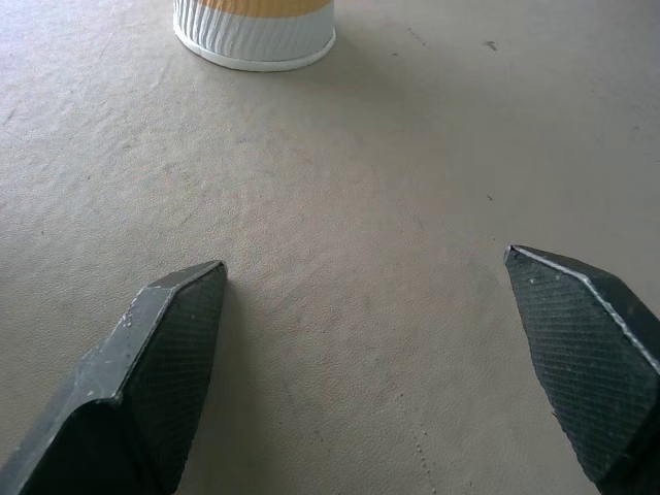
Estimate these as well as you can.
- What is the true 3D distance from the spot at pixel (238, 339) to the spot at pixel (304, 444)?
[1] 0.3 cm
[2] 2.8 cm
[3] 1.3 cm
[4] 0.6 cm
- [2]
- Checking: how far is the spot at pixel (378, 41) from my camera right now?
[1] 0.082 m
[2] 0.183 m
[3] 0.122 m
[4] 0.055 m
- [2]
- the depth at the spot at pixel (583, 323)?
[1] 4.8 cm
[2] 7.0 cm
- [2]
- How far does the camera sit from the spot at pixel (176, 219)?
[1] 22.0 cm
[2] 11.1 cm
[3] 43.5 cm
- [2]
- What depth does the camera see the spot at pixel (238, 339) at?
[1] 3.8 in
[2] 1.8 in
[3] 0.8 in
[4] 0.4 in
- [1]
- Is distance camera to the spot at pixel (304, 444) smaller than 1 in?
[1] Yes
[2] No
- [2]
